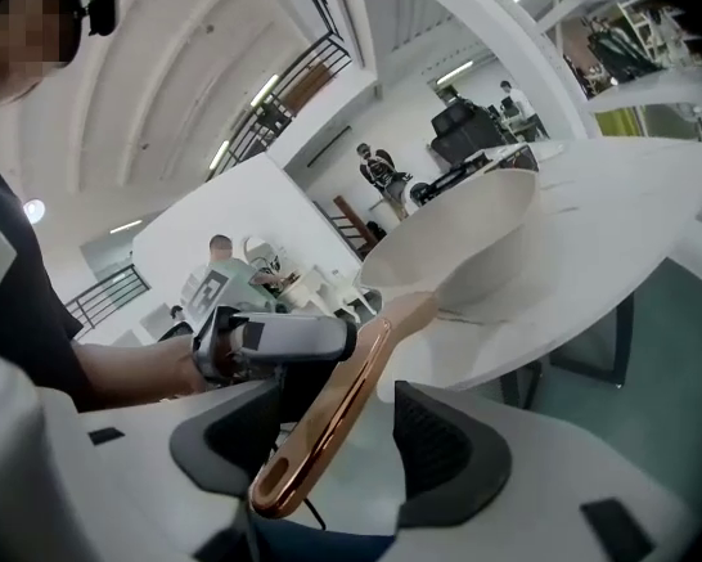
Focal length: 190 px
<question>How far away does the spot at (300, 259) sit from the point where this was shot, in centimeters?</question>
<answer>~217 cm</answer>
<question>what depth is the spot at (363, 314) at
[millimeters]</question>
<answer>~2135 mm</answer>
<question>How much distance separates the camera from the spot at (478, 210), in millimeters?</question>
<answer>~321 mm</answer>
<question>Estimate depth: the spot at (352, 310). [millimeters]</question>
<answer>~2173 mm</answer>
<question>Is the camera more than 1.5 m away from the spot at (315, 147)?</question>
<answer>yes</answer>
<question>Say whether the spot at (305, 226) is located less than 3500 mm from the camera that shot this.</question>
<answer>yes</answer>
